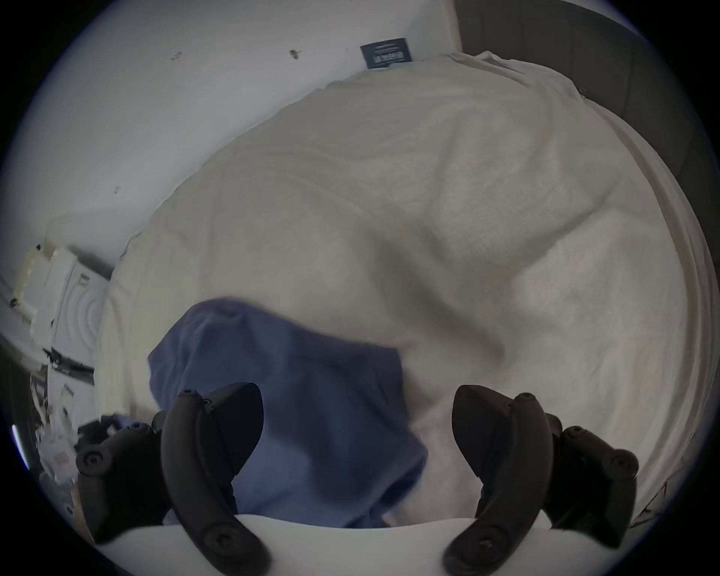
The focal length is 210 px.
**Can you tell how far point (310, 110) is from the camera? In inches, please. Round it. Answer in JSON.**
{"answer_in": 14}

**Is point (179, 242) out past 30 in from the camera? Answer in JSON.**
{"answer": false}

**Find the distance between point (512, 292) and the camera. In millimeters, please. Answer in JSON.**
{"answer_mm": 110}

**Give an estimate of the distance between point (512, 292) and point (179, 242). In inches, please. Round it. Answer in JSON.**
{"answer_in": 19}

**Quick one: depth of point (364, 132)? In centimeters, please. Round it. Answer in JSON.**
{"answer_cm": 23}

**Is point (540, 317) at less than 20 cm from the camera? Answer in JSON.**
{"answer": true}

